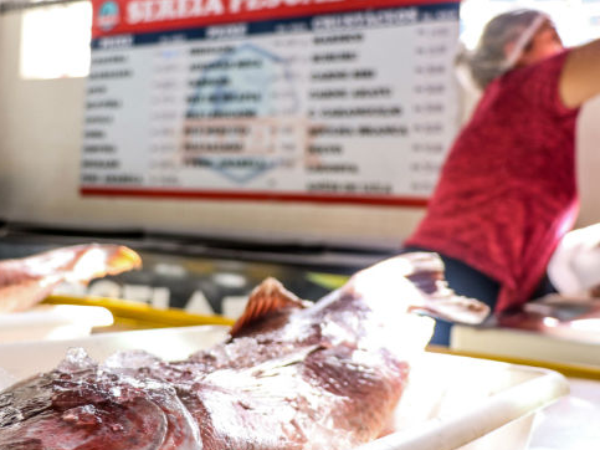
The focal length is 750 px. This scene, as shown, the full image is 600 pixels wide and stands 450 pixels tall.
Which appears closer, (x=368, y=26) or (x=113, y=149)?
(x=368, y=26)

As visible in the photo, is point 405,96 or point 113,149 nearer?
point 405,96

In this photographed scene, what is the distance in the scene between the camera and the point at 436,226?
3003 mm

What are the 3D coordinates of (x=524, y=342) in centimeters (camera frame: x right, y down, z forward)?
(52, 27, 176)

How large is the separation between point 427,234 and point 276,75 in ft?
4.32

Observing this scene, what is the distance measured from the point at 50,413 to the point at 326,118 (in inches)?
128

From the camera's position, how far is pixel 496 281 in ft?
9.02

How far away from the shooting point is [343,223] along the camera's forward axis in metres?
3.66

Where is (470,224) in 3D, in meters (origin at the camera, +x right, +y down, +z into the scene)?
(0.65, 0.00, 2.88)

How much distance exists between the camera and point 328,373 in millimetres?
834

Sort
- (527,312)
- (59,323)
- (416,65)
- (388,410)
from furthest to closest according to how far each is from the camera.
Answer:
(416,65) > (527,312) > (59,323) > (388,410)

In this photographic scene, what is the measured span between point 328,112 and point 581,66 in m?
1.29

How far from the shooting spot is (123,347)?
102cm

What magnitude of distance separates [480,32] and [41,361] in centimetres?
271

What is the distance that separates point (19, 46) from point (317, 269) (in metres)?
3.12

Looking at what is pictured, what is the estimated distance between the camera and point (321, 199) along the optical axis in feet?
12.2

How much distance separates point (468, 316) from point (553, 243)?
1.83 metres

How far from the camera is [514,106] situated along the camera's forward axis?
2830 millimetres

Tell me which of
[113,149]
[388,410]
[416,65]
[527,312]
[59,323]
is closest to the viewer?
[388,410]

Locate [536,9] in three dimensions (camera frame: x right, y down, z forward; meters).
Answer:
(0.95, -0.86, 3.01)

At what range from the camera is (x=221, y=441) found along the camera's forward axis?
0.58 metres

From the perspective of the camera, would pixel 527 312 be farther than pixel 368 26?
No

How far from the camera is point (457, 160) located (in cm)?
306
